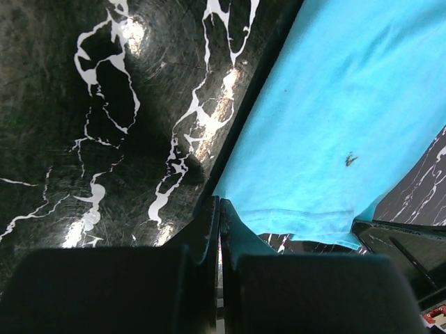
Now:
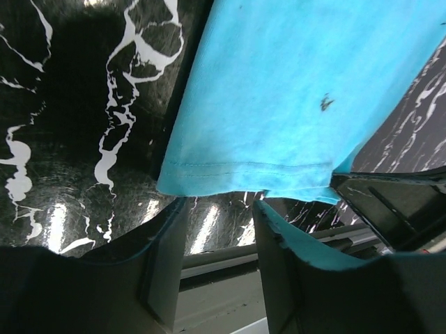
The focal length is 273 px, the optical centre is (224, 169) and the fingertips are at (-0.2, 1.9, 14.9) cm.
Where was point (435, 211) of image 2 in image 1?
out of view
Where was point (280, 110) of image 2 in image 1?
[309, 166]
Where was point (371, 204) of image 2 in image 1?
[392, 254]
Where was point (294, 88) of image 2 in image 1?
[323, 148]
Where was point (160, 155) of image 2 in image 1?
[203, 199]
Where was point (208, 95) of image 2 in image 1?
[251, 157]
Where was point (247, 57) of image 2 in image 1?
[286, 126]
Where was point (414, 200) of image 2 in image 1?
[435, 255]
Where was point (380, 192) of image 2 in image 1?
[402, 243]
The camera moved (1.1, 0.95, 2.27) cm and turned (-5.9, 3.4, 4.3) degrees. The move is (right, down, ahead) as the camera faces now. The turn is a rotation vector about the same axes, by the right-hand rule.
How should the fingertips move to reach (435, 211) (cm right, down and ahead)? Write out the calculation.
In image 1: out of view, so can't triangulate
Depth by eye: about 21.1 cm
Right of the camera: about 16.6 cm
Down from the camera: about 3.3 cm
From the fingertips = (right, down, depth) - fingertips = (16.6, 3.3, 21.1) - (-0.2, 1.9, 14.9) = (16.8, 1.4, 6.2) cm
Between the fingers? no
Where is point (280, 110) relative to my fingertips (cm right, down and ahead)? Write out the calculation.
In image 1: (309, 166)
Lens distortion: small
With the camera's turn undone = (309, 166) rotated by (5.9, -3.4, -4.3) degrees = (291, 132)
Parallax in y = 132 - 110 = 22 px
Pixels from centre = 132 - 169 = -37 px
Depth = (focal length * move down - pixels from centre * move ahead) / parallax = (273 * 0.95 - (-37) * 2.27) / 22 = (259.35 - (-83.99)) / 22 = 343.34 / 22 = 15.6 cm
Right of the camera = (x - centre x) * depth / focal length = (280 - 224) * 15.6 / 273 = 3.2 cm
Down from the camera = (y - centre y) * depth / focal length = (110 - 169) * 15.6 / 273 = -3.4 cm
From the fingertips = (right, down, depth) - fingertips = (3.2, -3.4, 15.6) - (-0.2, 1.9, 14.9) = (3.4, -5.3, 0.7) cm
Between the fingers? no
